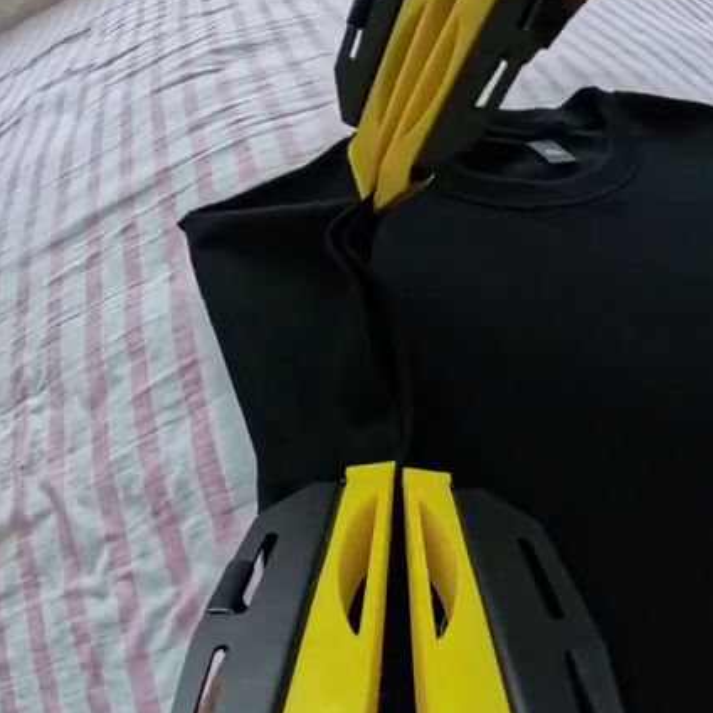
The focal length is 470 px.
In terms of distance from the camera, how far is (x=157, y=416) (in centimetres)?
28.0

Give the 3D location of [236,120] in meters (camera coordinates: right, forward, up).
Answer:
(-0.115, 0.431, 0.232)

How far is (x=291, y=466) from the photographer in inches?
9.61

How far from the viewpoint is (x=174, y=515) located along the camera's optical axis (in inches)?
9.62

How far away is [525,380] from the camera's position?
24.7 cm

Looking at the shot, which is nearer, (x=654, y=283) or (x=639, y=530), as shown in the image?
(x=639, y=530)

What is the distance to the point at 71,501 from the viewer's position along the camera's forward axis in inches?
10.22

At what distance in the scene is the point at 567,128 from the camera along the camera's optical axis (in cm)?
36.6

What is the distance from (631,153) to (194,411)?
1.271 ft

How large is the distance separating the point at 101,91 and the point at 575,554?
2.381 ft

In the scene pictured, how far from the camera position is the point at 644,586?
182 millimetres

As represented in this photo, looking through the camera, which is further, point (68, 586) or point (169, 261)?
point (169, 261)

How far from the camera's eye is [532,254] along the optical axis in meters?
0.293

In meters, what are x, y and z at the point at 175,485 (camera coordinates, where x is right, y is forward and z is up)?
(-0.105, 0.253, -0.070)

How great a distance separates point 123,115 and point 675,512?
63.3 cm

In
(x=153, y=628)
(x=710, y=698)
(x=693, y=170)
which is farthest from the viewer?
(x=693, y=170)

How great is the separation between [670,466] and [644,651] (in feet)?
0.322

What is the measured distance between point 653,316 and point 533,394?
0.101 m

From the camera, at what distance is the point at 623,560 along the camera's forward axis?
0.623ft

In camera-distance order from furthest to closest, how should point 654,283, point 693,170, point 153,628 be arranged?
point 693,170
point 654,283
point 153,628

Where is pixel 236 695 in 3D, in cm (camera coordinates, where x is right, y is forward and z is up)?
(-2.0, 5.9, -5.1)

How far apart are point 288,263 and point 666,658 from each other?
0.315m

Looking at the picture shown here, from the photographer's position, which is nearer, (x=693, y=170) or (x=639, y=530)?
(x=639, y=530)
